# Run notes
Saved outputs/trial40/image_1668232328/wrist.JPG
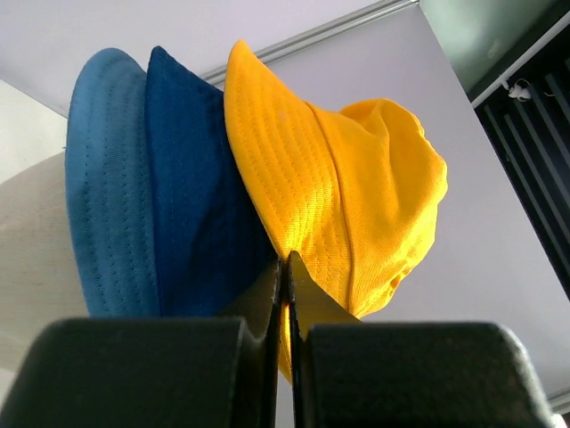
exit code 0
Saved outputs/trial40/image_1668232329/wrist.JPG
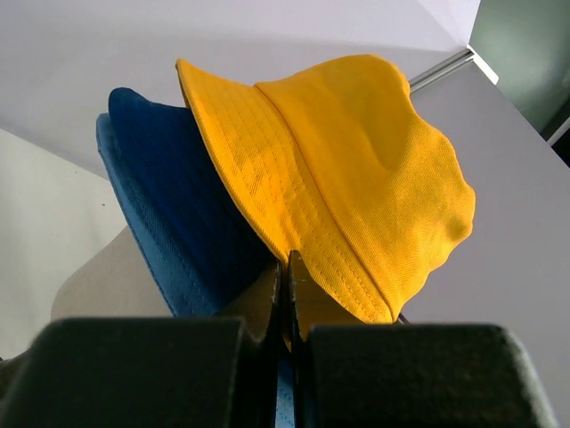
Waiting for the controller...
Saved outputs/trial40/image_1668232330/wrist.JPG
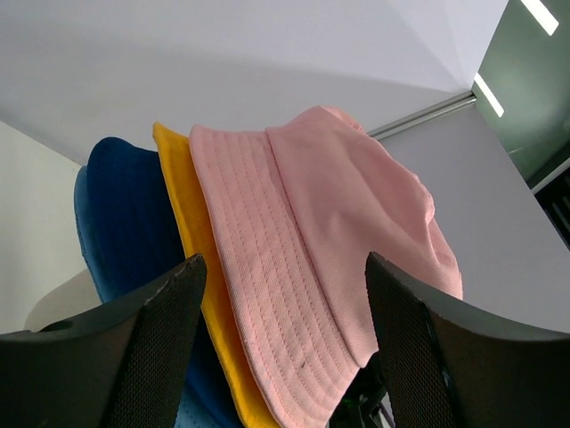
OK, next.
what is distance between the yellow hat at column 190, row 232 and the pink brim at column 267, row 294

roughly 0.047 m

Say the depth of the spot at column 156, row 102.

0.645 m or so.

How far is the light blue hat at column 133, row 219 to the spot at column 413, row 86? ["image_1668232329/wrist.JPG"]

~0.985 m

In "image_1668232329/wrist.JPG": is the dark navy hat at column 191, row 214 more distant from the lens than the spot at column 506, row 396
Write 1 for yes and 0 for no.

1

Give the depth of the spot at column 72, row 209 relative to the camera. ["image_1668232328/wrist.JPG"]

0.126 m from the camera.

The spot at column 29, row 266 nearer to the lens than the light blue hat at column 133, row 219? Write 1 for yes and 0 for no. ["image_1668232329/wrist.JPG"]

0

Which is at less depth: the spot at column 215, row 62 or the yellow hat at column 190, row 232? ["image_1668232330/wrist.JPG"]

The yellow hat at column 190, row 232 is the nearer one.

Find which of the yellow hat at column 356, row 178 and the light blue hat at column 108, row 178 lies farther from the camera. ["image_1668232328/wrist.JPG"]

The yellow hat is more distant.

